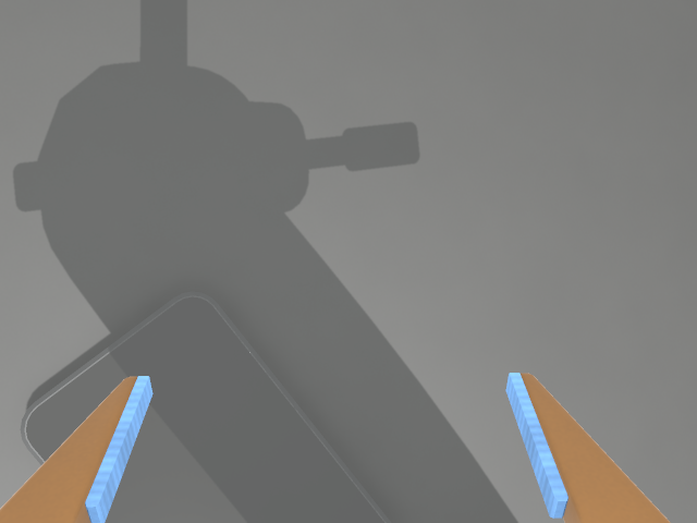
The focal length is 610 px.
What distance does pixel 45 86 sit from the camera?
0.21 metres

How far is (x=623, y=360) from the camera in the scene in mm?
262

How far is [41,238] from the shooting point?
209 millimetres

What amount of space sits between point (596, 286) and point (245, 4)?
183 millimetres

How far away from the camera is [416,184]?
24.6cm

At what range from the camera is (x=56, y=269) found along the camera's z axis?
20.9 cm

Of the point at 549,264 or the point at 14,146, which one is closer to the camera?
the point at 14,146

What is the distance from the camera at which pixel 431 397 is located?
239 millimetres

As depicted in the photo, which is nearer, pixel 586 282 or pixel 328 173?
pixel 328 173

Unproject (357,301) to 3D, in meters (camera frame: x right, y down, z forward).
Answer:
(0.004, 0.015, 0.235)

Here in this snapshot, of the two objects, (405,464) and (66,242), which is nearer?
(66,242)

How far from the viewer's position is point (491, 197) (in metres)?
0.25

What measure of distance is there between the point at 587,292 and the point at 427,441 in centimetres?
9.4

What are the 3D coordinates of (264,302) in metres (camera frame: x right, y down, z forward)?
(-0.031, 0.015, 0.226)

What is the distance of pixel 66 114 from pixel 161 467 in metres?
0.12

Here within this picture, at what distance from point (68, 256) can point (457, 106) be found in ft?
0.53

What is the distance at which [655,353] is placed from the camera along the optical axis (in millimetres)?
267
